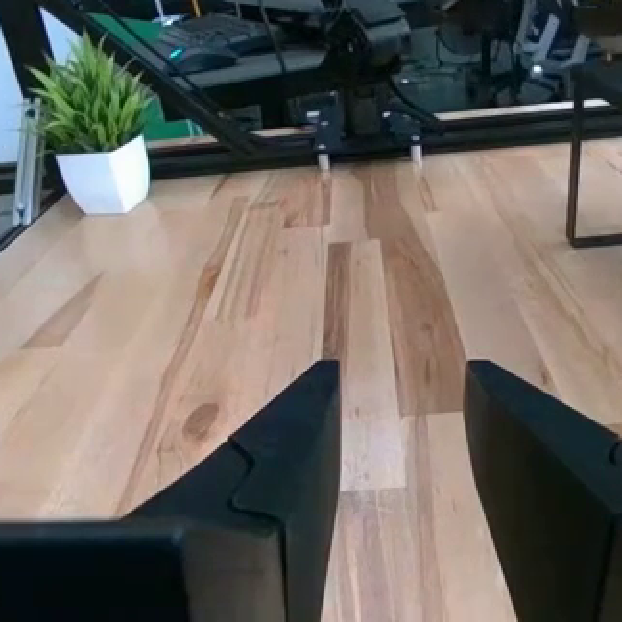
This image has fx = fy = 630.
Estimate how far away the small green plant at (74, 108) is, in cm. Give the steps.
Actual size ≈ 9.5 cm
Edges: (43, 128), (129, 75)
Size in the image = sqrt((129 - 43)^2 + (128 - 75)^2) = 101 px
Distance = focal length * actual size / size in the image = 630 * 9.5 / 101 = 59.3 cm
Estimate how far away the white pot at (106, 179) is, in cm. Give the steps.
Actual size ≈ 8.1 cm
Edges: (68, 189), (149, 171)
Size in the image = sqrt((149 - 68)^2 + (189 - 171)^2) = 83 px
Distance = focal length * actual size / size in the image = 630 * 8.1 / 83 = 61.5 cm
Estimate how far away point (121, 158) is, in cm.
61.9
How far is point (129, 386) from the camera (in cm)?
38.5
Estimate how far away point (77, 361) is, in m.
0.41
